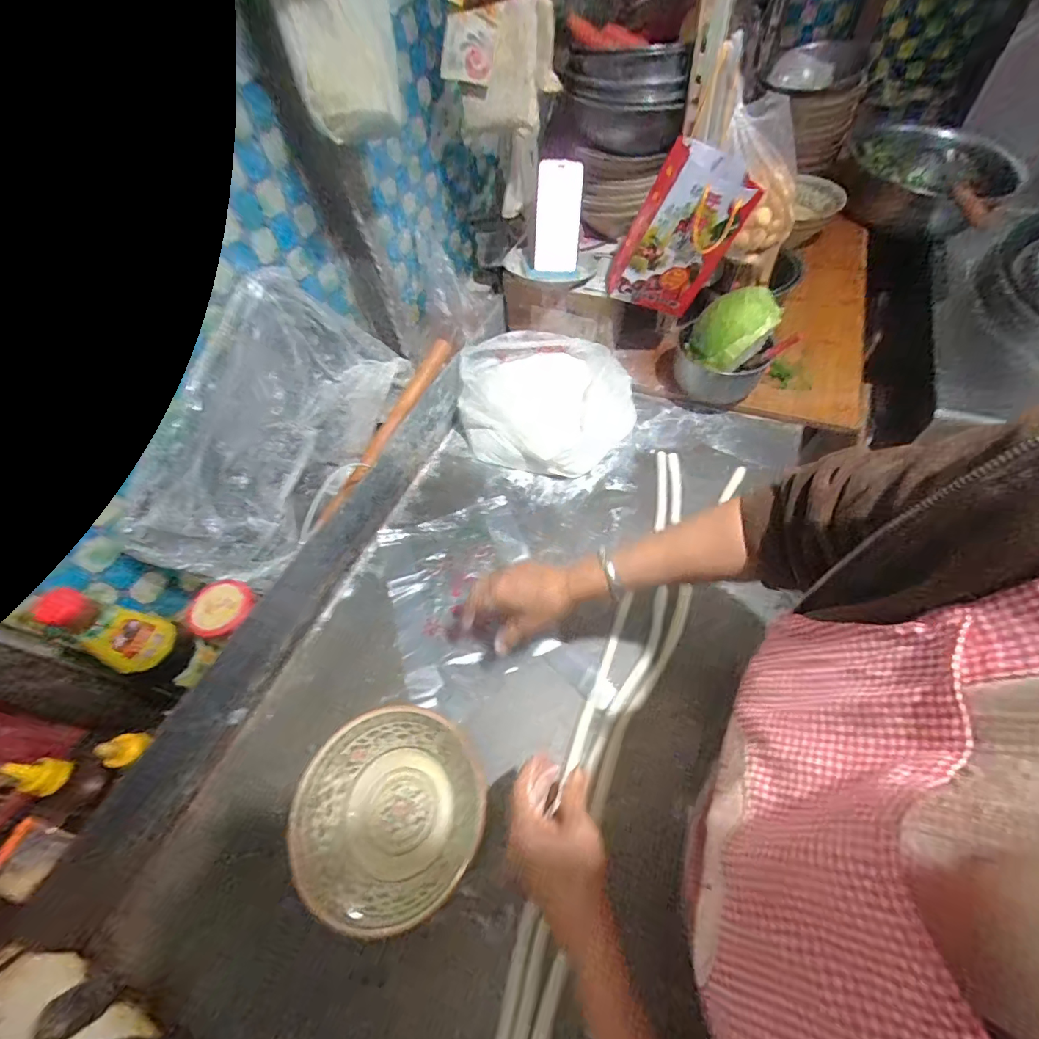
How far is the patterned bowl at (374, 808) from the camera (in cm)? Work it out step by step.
Endpoints: (386, 706), (386, 938)
Physical size ≈ 25.3 cm
Size in pixels = 938 - 706 = 232 px
Focal length ≈ 460 px
Distance = focal length · physical size / size in pixels = 460 · 25.3 / 232 = 50.2 cm
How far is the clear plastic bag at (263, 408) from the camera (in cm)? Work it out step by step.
Endpoints: (332, 309), (175, 572)
Physical size ≈ 41.0 cm
Size in pixels = √((332 - 175)² + (572 - 309)²) = 306 px
Distance = focal length · physical size / size in pixels = 460 · 41.0 / 306 = 61.6 cm
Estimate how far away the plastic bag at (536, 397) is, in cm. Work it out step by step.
Endpoints: (457, 404), (635, 404)
Physical size ≈ 31.1 cm
Size in pixels = 635 - 457 = 178 px
Distance = focal length · physical size / size in pixels = 460 · 31.1 / 178 = 80.4 cm
